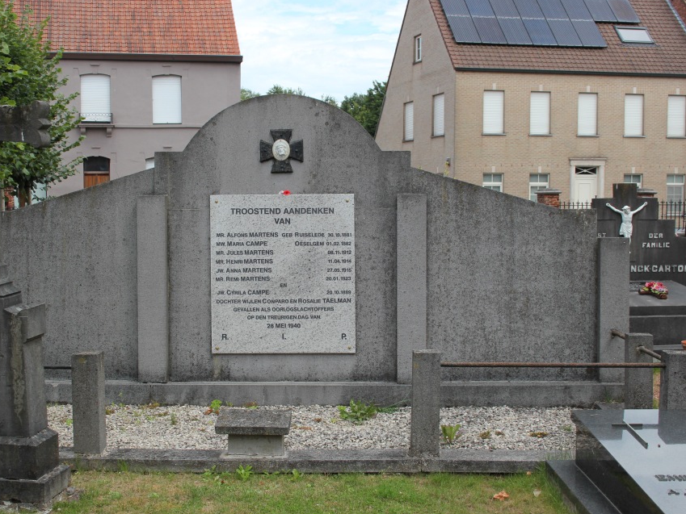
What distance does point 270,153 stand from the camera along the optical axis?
25.1 feet

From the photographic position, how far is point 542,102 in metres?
30.9

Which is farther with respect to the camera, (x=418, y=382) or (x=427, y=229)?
(x=427, y=229)

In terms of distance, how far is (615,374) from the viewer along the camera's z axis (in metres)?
7.92

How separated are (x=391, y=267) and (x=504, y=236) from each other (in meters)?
1.21

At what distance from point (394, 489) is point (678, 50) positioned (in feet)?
103

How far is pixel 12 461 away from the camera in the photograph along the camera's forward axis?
5.10m

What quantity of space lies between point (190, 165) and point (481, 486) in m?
4.21

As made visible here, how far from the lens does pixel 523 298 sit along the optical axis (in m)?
7.88

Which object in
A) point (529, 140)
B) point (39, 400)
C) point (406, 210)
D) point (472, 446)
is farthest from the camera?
point (529, 140)

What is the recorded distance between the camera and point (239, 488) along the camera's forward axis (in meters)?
5.53

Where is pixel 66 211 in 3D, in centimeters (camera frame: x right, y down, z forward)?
(-287, -48, 777)

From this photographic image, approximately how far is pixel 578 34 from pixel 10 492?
3025 centimetres

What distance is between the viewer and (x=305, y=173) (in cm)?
770

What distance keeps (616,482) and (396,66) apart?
1301 inches

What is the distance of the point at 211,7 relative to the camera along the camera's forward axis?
2900 centimetres

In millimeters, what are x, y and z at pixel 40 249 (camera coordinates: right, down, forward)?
(-3153, -76, 7814)

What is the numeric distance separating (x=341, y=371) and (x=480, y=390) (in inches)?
56.2

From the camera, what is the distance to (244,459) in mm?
5853

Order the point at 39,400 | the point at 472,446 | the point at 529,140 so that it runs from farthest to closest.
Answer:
the point at 529,140
the point at 472,446
the point at 39,400

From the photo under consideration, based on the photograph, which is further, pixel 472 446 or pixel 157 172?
pixel 157 172

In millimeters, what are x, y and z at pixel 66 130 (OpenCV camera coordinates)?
(-7062, -3242, 19136)

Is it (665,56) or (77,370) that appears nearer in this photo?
(77,370)
